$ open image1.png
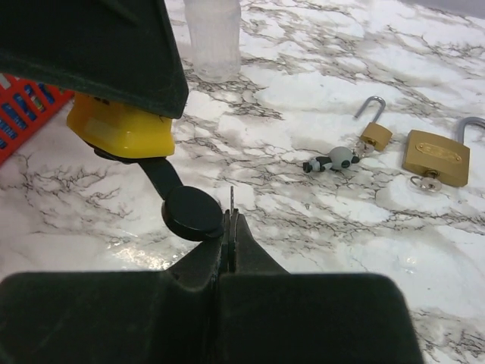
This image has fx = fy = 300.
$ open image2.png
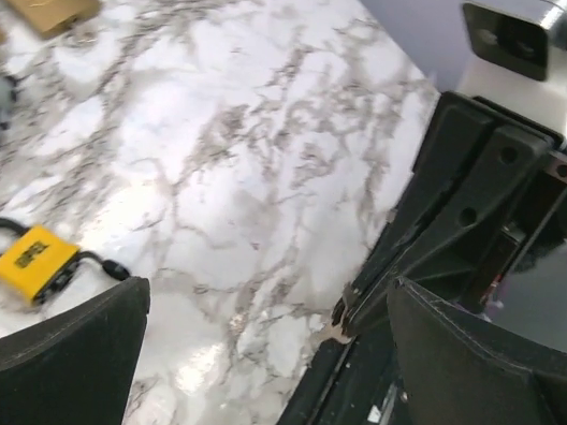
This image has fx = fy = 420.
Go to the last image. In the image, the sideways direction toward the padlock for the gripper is left.
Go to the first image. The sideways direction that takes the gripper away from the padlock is left.
